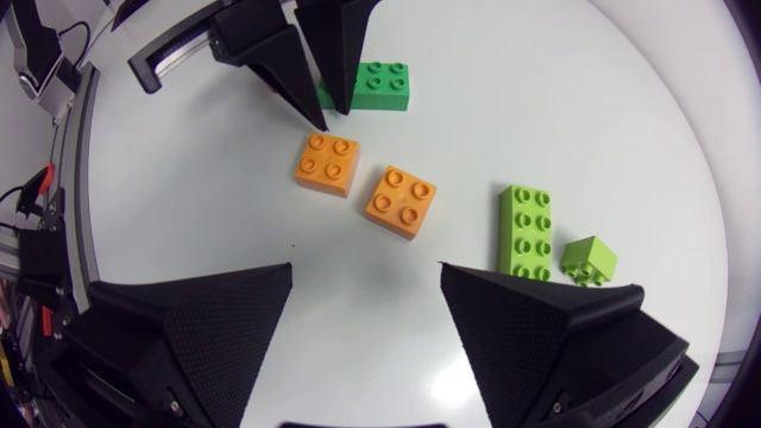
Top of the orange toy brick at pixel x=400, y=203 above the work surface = 2.3cm
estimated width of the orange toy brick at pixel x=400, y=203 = 3.1cm
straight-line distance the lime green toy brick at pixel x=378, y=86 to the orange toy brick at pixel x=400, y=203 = 8.2cm
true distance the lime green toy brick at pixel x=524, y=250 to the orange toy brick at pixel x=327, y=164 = 12.8cm
